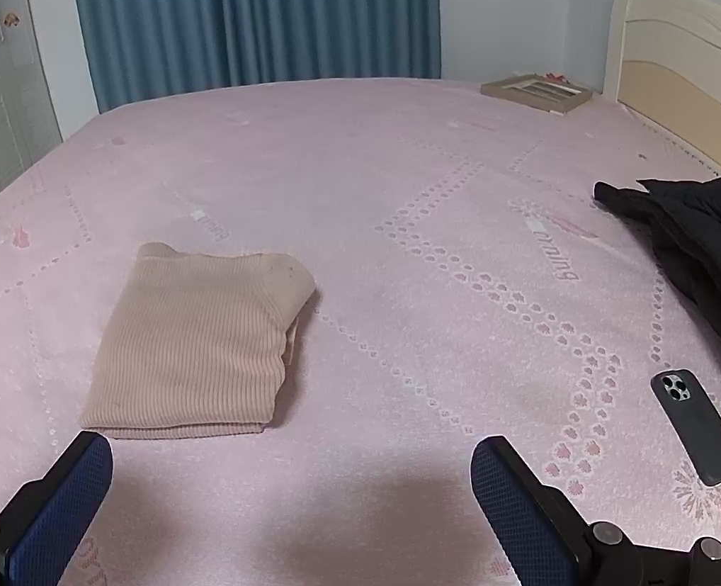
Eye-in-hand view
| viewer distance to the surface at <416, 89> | 1461 mm |
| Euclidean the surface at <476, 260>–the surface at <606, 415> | 286 mm |
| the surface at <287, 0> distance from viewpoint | 1858 mm |
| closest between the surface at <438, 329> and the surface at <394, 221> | the surface at <438, 329> |
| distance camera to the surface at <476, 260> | 603 mm |
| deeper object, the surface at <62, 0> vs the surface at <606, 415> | the surface at <62, 0> |
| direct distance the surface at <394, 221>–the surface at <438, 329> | 246 mm |
